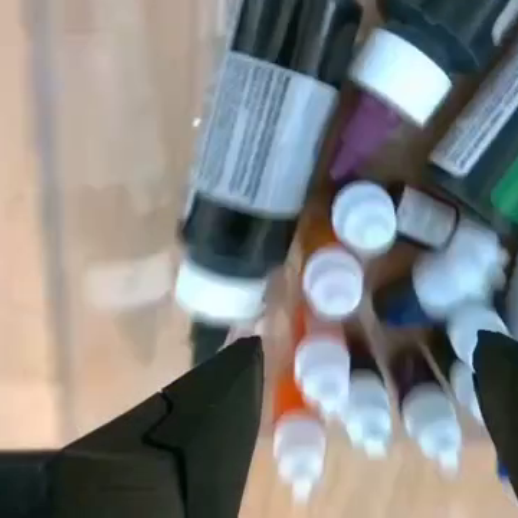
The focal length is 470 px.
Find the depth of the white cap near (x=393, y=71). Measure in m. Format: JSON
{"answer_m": 0.12}
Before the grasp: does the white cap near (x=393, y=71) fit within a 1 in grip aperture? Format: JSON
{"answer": true}
